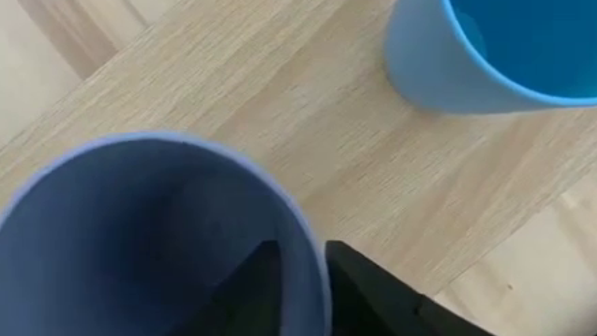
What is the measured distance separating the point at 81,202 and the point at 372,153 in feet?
0.48

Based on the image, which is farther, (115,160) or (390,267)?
(390,267)

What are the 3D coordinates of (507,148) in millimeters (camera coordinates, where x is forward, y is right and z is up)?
(231, 105, 10)

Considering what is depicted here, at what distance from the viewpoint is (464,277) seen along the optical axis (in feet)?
0.89

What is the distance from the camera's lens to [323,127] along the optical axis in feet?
0.73

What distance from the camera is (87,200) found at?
0.385ft

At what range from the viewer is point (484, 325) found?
0.27 meters

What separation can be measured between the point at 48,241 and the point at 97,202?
0.065 feet

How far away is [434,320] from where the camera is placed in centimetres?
6.8

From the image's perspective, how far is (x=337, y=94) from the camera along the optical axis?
22.5 cm

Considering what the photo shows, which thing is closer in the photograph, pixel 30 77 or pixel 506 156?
pixel 506 156

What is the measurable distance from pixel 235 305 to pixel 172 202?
0.14 meters

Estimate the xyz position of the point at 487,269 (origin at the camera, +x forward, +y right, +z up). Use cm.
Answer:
(27.4, 11.4, -6.2)

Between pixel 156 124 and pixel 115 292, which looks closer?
pixel 115 292

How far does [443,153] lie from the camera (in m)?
0.23

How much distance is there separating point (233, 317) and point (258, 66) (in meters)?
0.17

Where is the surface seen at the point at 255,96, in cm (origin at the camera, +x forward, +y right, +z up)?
(22.2, -2.2, 3.6)

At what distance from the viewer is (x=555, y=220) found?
27.8cm

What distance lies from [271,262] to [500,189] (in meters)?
0.18

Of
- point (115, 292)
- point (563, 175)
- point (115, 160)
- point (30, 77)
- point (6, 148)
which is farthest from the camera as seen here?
point (30, 77)

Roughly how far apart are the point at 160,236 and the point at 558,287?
0.24 metres

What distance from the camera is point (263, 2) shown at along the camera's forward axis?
0.22m

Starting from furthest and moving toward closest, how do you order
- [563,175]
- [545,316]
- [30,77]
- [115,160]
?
[545,316] → [30,77] → [563,175] → [115,160]
